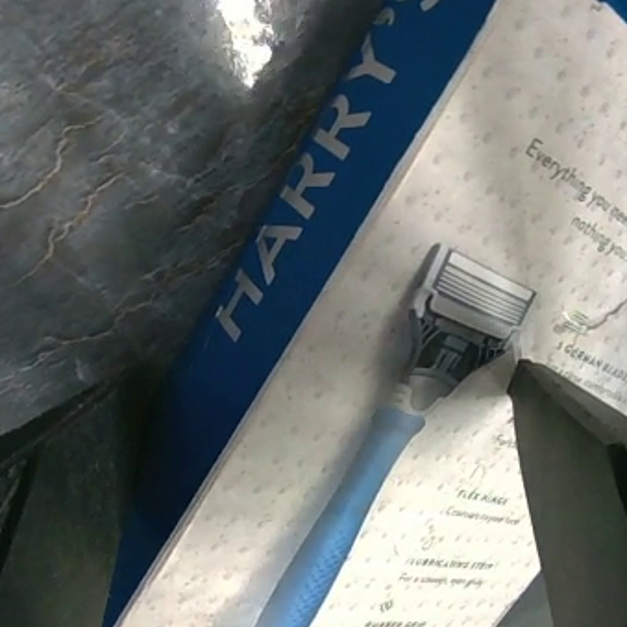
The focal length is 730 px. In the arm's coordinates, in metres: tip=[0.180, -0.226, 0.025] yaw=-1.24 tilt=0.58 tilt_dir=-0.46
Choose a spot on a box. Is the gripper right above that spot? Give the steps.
Box: pixel (520, 119)
Where the gripper would land: (328, 383)
Offset right in the image ≈ 0.030 m
Offset up in the image ≈ 0.055 m
Image right, in the arm's axes = (cos(yaw), sin(yaw)) = (cos(-1.24), sin(-1.24)) = (0.325, -0.946)
Image up, in the arm's axes = (-sin(yaw), cos(yaw)) = (0.946, 0.325)
Move = offset right × image right + offset up × image up = 0.030 × (0.325, -0.946) + 0.055 × (0.946, 0.325) = (0.062, -0.011) m
Goal = tip + move = (0.180, -0.226) + (0.062, -0.011) = (0.242, -0.237) m
Length of the move = √(0.062² + (-0.011)²) = 0.063 m
Lined up (within 0.02 m)? 0.063 ≥ 0.02, so no
